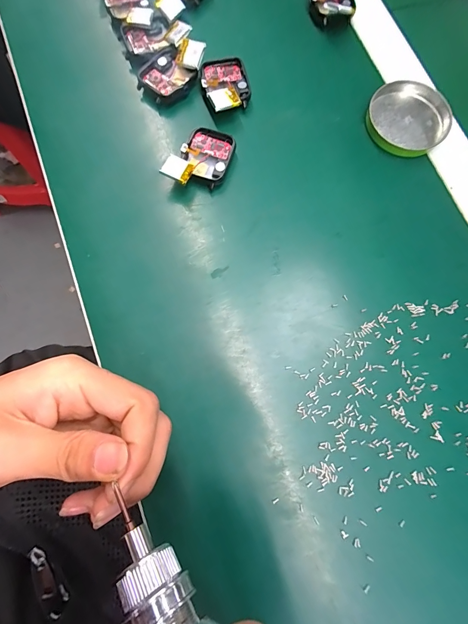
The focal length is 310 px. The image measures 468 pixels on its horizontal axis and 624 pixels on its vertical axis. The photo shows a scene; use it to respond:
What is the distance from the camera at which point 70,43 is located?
0.28 meters

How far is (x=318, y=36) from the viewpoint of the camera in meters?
0.29

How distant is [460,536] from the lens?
201mm

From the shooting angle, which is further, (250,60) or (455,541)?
(250,60)

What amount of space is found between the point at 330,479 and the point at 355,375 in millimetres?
70

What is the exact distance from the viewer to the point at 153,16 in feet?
0.89

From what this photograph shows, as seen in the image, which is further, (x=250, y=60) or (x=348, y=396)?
(x=250, y=60)

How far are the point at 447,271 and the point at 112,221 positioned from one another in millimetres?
261

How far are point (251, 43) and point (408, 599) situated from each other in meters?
0.43

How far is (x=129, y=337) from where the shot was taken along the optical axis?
22.1 centimetres

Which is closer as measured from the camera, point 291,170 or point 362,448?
point 362,448

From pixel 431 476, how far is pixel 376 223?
0.18 m

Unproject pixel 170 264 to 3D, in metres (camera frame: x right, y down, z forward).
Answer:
(-0.049, -0.036, 0.237)

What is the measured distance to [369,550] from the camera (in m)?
0.20

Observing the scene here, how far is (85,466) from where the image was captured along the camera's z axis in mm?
134

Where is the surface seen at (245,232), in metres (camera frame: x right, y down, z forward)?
(0.009, -0.062, 0.242)

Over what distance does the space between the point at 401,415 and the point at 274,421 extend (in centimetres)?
8.6

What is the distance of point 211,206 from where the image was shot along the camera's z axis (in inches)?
9.73

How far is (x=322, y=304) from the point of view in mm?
230

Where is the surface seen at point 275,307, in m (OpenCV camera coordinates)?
(0.031, -0.003, 0.228)
